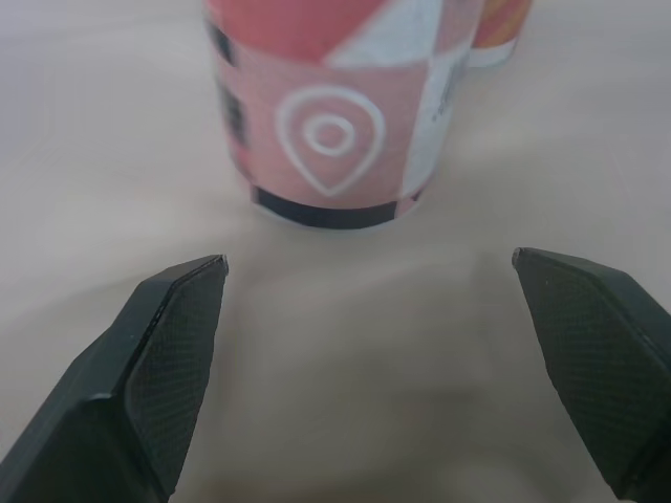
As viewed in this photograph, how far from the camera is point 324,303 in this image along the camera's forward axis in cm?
11.3

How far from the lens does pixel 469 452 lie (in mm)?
88

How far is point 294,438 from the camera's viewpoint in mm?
88

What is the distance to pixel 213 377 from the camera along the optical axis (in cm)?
9.5

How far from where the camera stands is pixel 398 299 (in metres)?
0.115

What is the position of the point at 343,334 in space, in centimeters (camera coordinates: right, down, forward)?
(0.2, 2.2, 10.7)

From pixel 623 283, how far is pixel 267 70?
8.0 centimetres

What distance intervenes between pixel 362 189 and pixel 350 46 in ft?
0.124

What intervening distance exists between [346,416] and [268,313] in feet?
0.109

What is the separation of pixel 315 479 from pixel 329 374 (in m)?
0.024

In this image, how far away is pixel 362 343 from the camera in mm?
106

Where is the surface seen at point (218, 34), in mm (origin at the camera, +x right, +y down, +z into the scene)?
(-26, -48, 90)

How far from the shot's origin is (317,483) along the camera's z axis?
0.082 metres

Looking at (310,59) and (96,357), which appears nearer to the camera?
(96,357)

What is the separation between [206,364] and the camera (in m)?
0.086

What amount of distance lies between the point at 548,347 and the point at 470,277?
0.036 metres

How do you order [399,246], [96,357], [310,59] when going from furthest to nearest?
[399,246]
[310,59]
[96,357]

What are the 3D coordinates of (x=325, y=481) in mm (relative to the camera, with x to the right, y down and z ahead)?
(-2, 47, 83)

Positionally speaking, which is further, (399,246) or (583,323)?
(399,246)

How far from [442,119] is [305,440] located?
0.084 m

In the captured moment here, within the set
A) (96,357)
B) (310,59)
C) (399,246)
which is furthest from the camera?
(399,246)

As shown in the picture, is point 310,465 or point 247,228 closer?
point 310,465

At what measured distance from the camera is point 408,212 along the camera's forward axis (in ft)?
0.447
